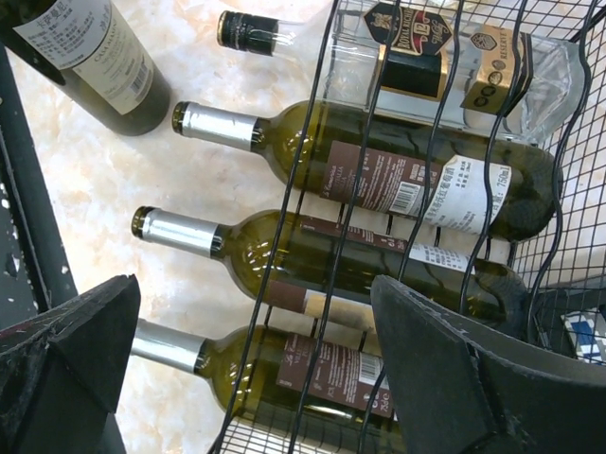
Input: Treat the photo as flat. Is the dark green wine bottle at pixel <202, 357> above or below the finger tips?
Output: below
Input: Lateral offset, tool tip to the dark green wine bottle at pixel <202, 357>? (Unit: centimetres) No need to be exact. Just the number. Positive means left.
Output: 4
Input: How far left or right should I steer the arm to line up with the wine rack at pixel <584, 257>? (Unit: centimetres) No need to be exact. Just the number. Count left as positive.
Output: -28
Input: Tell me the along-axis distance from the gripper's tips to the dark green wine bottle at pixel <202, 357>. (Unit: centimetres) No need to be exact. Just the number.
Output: 4
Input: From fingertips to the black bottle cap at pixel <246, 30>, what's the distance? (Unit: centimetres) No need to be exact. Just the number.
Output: 26
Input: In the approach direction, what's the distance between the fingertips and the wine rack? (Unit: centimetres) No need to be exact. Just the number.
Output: 12
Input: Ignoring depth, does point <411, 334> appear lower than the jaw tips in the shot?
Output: yes
